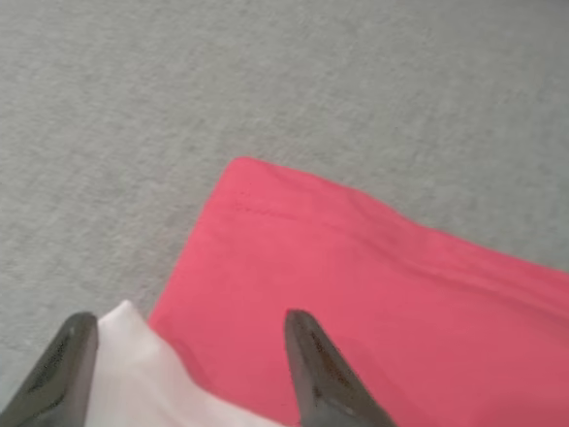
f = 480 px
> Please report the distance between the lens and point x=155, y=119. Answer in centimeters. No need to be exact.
17 centimeters
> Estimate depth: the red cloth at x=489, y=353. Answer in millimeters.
135 millimeters
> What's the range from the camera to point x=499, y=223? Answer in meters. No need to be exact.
0.17 meters
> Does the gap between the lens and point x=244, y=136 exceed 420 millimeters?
no
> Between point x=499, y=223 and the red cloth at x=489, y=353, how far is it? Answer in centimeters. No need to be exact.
5 centimeters
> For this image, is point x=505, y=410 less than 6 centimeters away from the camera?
no
